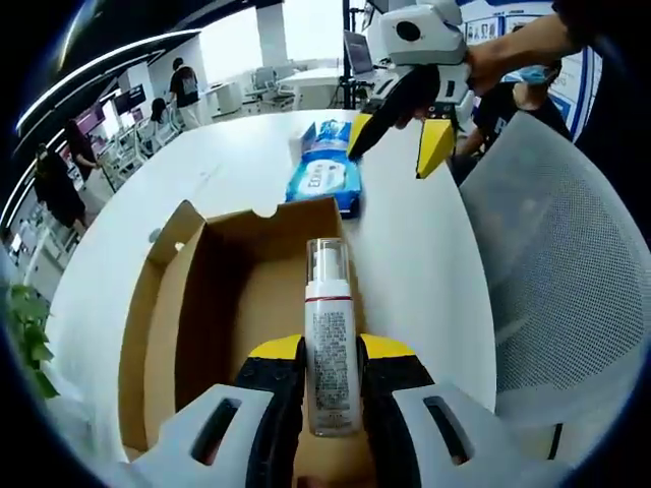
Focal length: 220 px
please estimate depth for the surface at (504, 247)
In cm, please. 24.5 cm
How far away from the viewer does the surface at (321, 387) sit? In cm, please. 8.9 cm
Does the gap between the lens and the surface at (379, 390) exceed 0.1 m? No
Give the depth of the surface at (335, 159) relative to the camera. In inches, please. 15.1 in
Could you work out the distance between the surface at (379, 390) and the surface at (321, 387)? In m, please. 0.041 m
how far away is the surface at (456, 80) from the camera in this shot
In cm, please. 12.0 cm
